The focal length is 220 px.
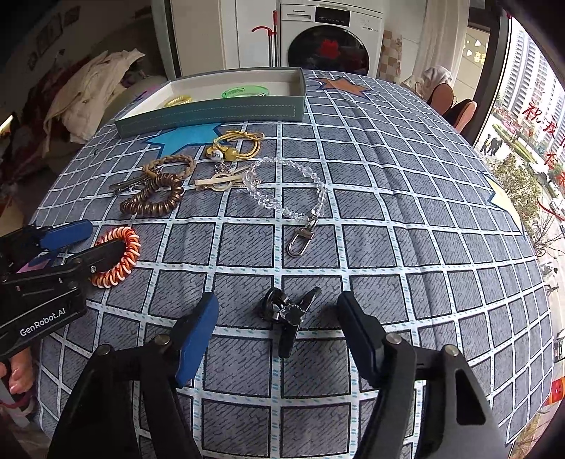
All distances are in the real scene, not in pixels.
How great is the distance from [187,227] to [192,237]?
0.034 ft

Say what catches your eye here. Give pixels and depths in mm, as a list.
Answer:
- black clip (288,312): 105 mm
- tablecloth (405,197): 170 mm

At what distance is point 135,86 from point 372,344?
4.274 ft

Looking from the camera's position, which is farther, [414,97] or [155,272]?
[414,97]

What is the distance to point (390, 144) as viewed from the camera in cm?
22.2

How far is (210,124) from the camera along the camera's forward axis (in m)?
0.25

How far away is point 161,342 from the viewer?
70mm

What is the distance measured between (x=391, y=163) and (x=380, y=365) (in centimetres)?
20.4

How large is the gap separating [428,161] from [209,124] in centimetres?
28.8

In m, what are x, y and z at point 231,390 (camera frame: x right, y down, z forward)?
(-0.024, 0.079, 0.094)

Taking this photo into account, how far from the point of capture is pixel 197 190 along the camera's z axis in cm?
17.4

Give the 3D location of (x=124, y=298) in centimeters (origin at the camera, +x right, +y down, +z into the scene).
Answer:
(-10.6, 4.0, 12.1)

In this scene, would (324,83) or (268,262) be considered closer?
(268,262)

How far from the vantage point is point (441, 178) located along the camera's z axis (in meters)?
0.19

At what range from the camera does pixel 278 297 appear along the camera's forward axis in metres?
0.11

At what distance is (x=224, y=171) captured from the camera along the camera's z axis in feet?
0.61

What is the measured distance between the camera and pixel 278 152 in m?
0.20

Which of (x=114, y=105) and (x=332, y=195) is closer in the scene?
(x=332, y=195)
